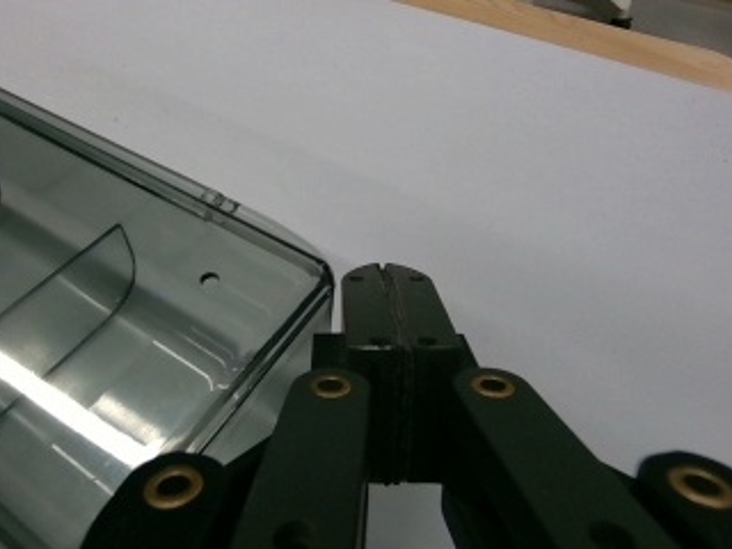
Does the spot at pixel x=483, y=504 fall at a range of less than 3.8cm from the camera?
No.
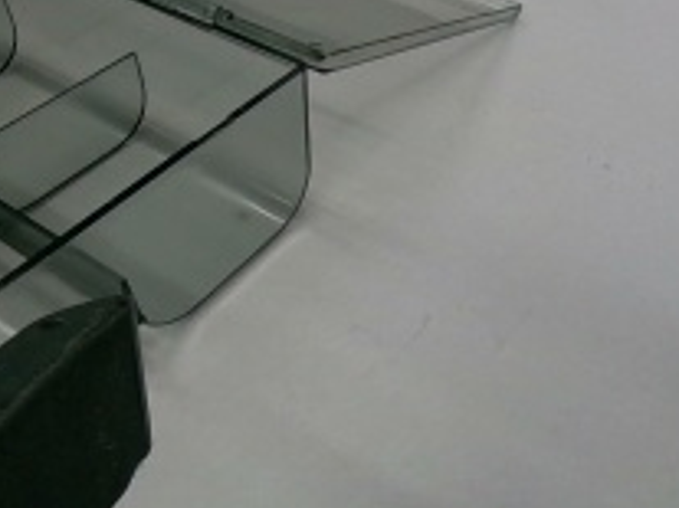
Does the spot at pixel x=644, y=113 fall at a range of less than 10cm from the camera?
No.
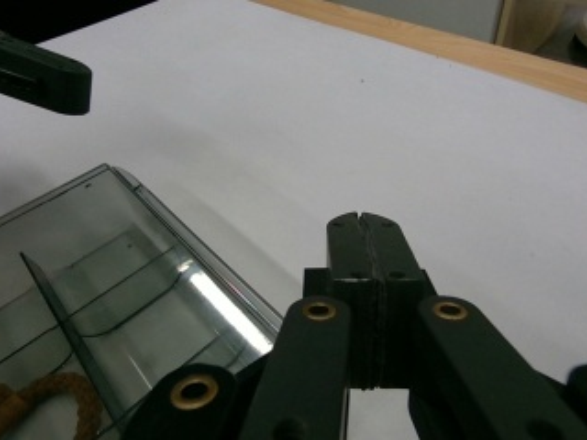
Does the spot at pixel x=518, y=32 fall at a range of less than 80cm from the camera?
No.
